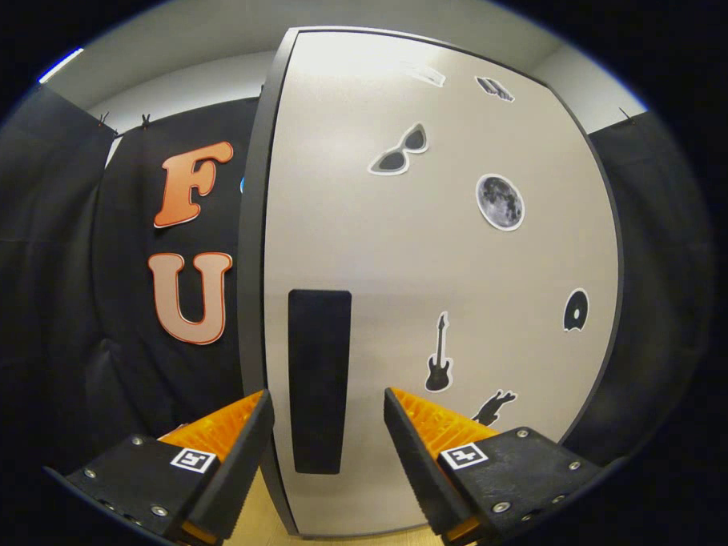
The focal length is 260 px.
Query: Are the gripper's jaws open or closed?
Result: The gripper's jaws are open.
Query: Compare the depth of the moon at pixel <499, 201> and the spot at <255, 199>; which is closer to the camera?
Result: the spot at <255, 199>
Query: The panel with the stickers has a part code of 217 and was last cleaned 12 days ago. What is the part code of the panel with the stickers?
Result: 217
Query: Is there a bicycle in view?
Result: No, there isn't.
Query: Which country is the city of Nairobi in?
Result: Nairobi is in Kenya.
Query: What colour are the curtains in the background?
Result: The curtains are black.
